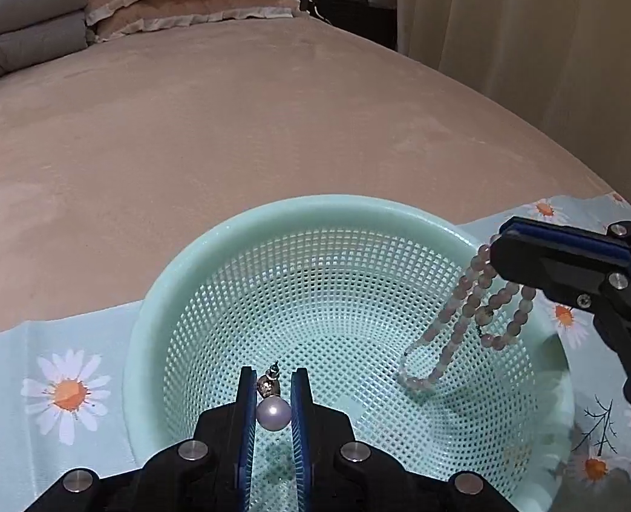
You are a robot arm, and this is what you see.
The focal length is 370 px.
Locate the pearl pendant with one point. (273, 414)
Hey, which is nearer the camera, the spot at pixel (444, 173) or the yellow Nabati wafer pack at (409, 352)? no yellow Nabati wafer pack in view
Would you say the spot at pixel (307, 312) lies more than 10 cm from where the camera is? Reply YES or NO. YES
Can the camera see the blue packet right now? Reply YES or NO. NO
